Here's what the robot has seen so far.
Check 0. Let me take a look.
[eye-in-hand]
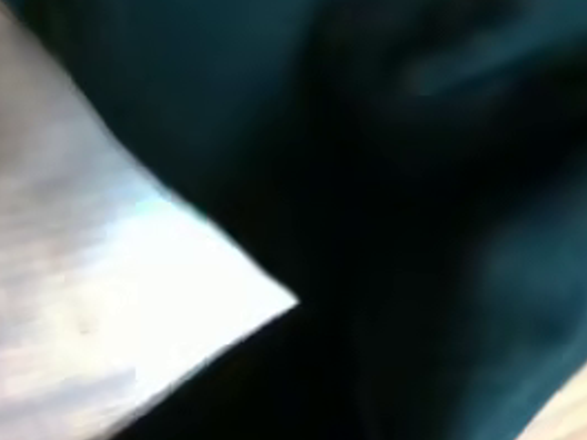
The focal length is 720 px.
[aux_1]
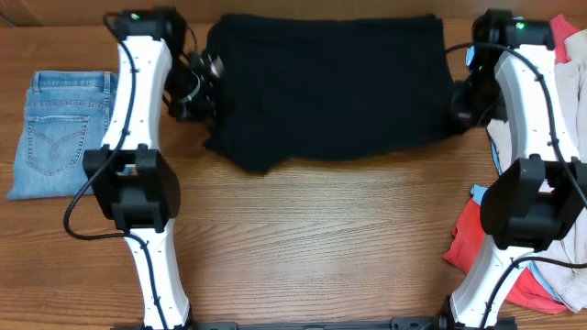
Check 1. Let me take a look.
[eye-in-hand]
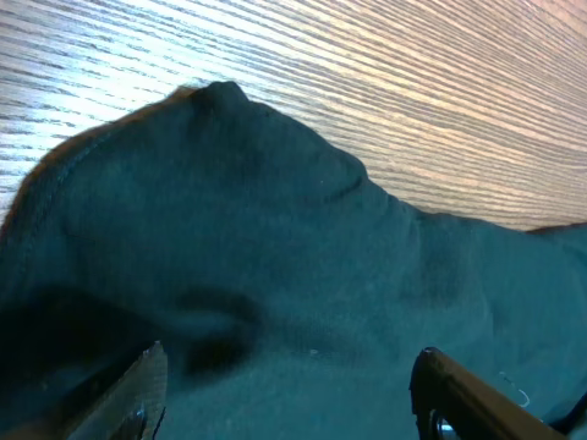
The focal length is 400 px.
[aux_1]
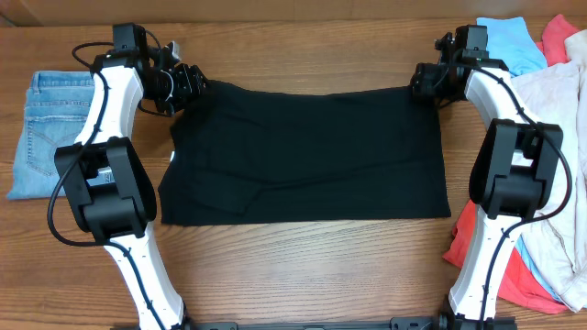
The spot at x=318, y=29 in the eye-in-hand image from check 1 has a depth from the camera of 16.9 centimetres.
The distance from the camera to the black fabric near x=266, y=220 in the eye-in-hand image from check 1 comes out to 15.4 centimetres.
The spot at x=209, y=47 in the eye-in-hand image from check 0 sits 19.4 centimetres from the camera.
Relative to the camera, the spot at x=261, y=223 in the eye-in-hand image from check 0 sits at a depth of 21.5 centimetres.
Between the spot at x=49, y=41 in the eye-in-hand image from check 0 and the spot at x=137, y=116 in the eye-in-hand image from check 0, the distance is 2.8 centimetres.
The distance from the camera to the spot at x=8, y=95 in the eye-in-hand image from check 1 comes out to 11.4 centimetres.
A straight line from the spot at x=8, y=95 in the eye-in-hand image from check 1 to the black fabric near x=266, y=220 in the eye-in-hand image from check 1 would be 9.0 centimetres long.
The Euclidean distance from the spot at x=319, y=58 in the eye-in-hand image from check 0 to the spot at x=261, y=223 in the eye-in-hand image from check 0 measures 5.0 centimetres.
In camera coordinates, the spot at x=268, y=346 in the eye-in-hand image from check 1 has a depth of 16.0 centimetres.
